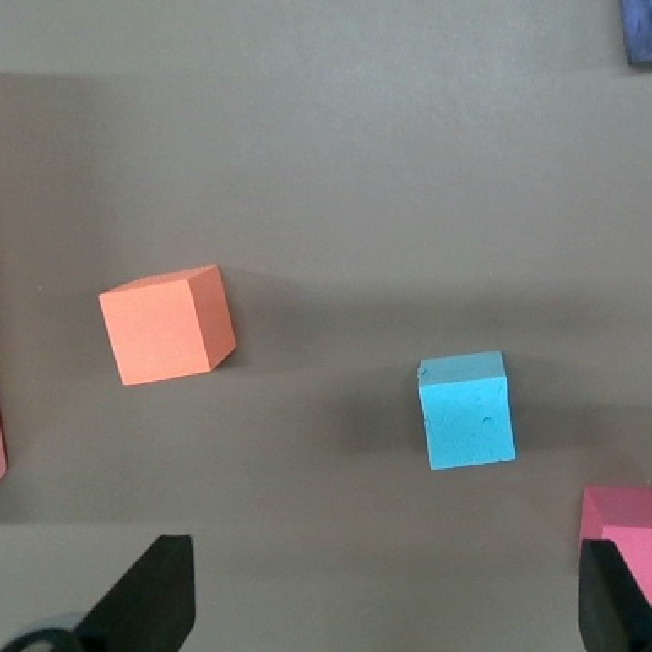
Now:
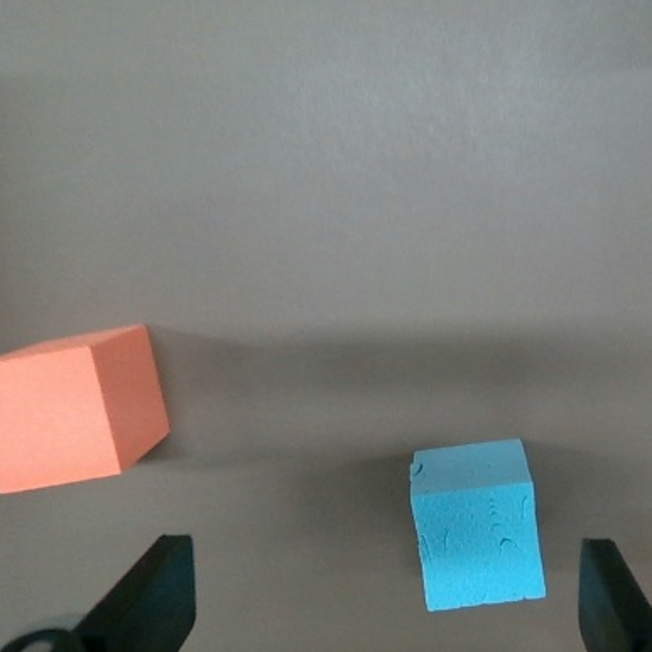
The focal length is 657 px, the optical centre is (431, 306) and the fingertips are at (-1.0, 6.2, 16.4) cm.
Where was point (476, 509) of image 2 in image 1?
[465, 396]
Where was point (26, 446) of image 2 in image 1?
[142, 352]
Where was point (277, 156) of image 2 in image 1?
[316, 136]
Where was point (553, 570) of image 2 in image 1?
[522, 448]
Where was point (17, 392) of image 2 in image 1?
[136, 313]
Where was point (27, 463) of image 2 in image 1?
[144, 364]
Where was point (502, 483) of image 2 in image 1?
[484, 378]
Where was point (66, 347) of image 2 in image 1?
[169, 280]
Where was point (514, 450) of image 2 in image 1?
[494, 357]
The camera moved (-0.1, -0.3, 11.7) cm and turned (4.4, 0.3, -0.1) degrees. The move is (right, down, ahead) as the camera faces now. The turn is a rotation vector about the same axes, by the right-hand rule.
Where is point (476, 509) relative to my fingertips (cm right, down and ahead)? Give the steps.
Match in image 1: (465, 396)
Lens distortion: small
Corrected for the turn = (465, 396) rotated by (-4.4, -0.3, 0.1) degrees = (462, 448)
Disparity in y = 448 - 509 = -61 px
Pixels from centre = 448 - 306 = 142 px
Depth = (focal length * move down - pixels from centre * move ahead) / disparity = (657 * (-0.3) - 142 * 11.7) / (-61) = (-197.1 - 1661.4) / (-61) = -1858.5 / (-61) = 30.5 cm
Right of the camera = (x - centre x) * depth / focal length = (476 - 431) * 30.5 / 657 = 2.1 cm
Down from the camera = (y - centre y) * depth / focal length = (509 - 306) * 30.5 / 657 = 9.4 cm
Offset = (right, down, depth) - fingertips = (2.1, 9.4, 30.5) - (-1.0, 6.2, 16.4) = (3.1, 3.2, 14.1) cm
Between the fingers? no
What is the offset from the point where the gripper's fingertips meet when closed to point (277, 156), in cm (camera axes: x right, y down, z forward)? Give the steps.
Match in image 1: (316, 136)
Lens distortion: small
Corrected for the turn = (316, 136) rotated by (-4.4, -0.3, 0.1) degrees = (315, 189)
Disparity in x = 315 - 277 = 38 px
Pixels from centre = 315 - 431 = -116 px
Depth = (focal length * move right - pixels from centre * move ahead) / disparity = (657 * (-0.1) - (-116) * 11.7) / 38 = (-65.7 - (-1357.2)) / 38 = 1291.5 / 38 = 34.0 cm
Right of the camera = (x - centre x) * depth / focal length = (277 - 431) * 34.0 / 657 = -8.0 cm
Down from the camera = (y - centre y) * depth / focal length = (156 - 306) * 34.0 / 657 = -7.8 cm
Offset = (right, down, depth) - fingertips = (-8.0, -7.8, 34.0) - (-1.0, 6.2, 16.4) = (-7.0, -14.0, 17.6) cm
Between the fingers? no
